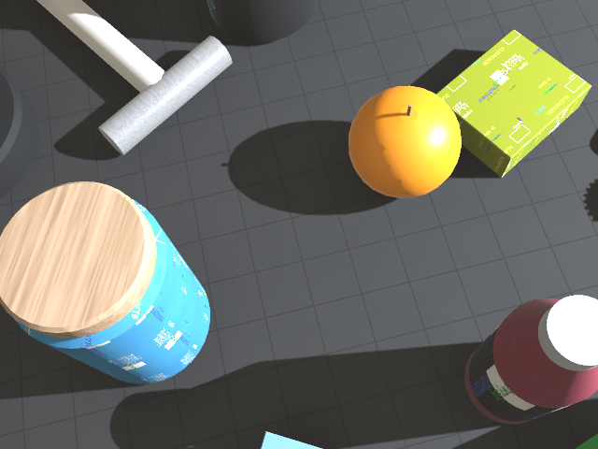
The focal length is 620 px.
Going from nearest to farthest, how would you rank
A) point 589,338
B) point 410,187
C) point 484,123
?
point 589,338 < point 410,187 < point 484,123

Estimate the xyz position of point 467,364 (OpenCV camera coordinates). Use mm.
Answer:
(105, 87, 385)

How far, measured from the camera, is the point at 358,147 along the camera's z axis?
39.8 cm

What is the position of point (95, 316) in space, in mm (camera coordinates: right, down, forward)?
(-91, 41, 277)

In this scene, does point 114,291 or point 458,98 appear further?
point 458,98

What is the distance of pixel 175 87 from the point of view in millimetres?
458

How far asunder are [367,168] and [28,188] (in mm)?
253

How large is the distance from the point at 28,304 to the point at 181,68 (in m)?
0.238

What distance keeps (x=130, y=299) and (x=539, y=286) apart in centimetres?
26.4

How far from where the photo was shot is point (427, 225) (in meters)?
0.427

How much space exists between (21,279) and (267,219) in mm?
186

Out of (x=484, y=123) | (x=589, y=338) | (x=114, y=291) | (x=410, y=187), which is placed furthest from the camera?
(x=484, y=123)

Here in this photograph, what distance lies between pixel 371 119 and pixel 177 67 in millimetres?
161

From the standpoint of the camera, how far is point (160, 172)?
0.458 m

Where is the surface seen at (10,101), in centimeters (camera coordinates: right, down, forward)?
(-20.9, -8.9, 44.9)

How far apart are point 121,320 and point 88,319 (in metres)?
0.019

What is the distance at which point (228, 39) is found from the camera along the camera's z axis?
502mm

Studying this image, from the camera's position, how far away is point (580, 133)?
0.447m

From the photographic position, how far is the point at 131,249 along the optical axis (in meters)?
0.289

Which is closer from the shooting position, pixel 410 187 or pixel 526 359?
pixel 526 359

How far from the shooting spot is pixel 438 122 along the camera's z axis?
1.261 ft

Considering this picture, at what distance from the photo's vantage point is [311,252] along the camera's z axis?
16.75 inches

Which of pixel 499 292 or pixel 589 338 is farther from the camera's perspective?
pixel 499 292
